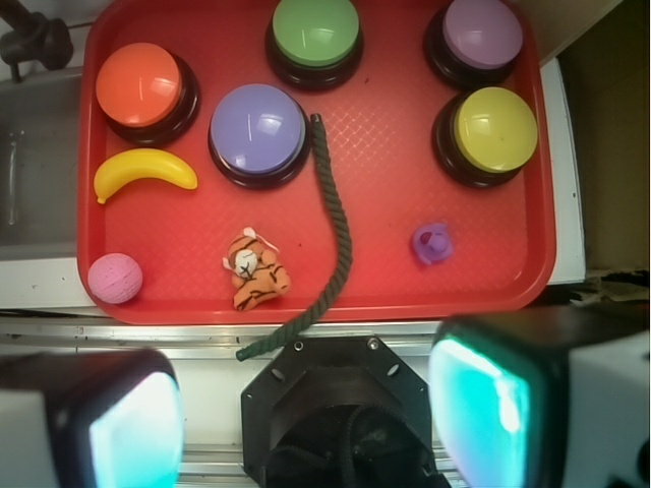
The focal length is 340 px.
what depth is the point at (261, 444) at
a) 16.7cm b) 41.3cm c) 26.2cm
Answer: c
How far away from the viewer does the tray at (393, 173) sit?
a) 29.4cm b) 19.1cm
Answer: a
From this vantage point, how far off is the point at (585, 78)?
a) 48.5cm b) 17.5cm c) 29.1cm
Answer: c
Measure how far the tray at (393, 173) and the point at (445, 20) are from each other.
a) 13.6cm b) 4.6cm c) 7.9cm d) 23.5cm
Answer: a
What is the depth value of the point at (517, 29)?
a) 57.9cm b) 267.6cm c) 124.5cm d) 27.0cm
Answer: d
